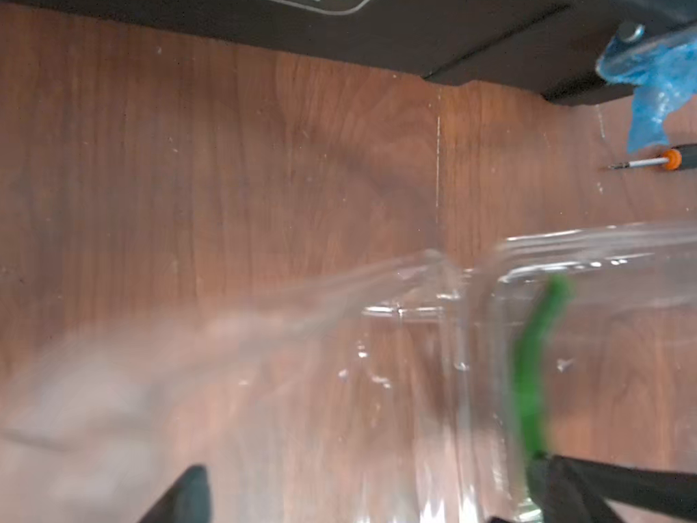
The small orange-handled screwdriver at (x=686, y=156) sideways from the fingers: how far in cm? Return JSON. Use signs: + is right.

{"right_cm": 17.2}

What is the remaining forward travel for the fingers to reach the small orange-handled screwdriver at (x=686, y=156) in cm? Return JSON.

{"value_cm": 18.4}

